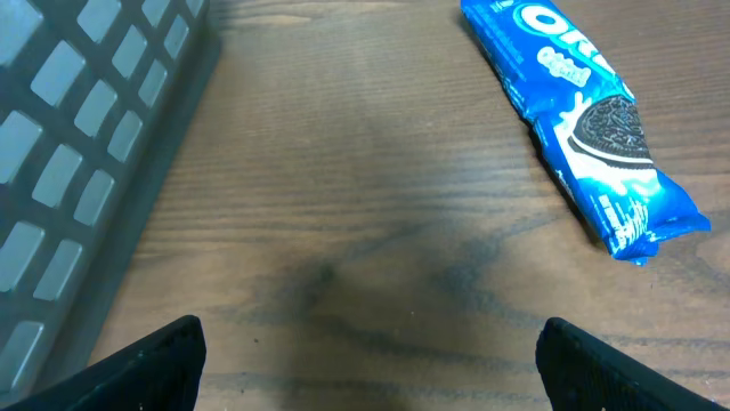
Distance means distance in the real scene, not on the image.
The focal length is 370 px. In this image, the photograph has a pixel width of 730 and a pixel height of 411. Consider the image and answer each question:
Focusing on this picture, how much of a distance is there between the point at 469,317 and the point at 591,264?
0.068 m

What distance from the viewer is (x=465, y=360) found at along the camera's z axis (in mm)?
176

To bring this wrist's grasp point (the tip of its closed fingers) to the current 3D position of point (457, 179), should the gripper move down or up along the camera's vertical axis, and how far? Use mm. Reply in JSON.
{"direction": "up", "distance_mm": 49}

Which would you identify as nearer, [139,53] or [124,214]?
[139,53]

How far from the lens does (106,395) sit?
63 millimetres

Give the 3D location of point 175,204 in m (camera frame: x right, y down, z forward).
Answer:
(-0.120, -0.001, 0.230)

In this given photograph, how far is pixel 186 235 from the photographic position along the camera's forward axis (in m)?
0.220

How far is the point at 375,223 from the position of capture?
0.210 metres

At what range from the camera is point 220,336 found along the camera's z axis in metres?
0.194

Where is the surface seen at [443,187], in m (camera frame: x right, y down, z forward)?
(0.043, -0.010, 0.213)

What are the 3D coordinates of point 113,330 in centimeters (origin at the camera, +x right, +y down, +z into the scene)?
(-14.0, 6.8, 20.2)

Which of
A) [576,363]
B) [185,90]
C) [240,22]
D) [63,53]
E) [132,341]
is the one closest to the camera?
[576,363]

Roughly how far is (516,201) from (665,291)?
0.266 ft

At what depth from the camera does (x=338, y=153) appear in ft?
0.758

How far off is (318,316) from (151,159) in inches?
5.70

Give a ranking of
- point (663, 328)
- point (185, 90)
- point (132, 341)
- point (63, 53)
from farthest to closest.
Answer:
point (185, 90) > point (132, 341) > point (663, 328) > point (63, 53)

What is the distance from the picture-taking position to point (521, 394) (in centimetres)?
16.8

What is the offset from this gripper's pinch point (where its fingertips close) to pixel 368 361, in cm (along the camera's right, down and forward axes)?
(0.1, 4.2, 8.6)

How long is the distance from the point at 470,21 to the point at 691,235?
175 mm

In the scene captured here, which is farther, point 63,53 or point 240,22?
point 240,22

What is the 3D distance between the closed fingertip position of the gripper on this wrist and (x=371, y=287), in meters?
0.101

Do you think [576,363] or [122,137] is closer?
[576,363]

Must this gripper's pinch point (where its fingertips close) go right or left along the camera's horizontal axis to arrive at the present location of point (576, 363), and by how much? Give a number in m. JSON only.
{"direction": "right", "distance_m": 0.045}

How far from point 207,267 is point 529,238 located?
0.179 meters

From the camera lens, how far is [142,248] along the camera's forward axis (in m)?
0.220

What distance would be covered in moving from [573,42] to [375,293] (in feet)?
0.572

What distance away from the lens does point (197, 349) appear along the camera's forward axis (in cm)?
9.4
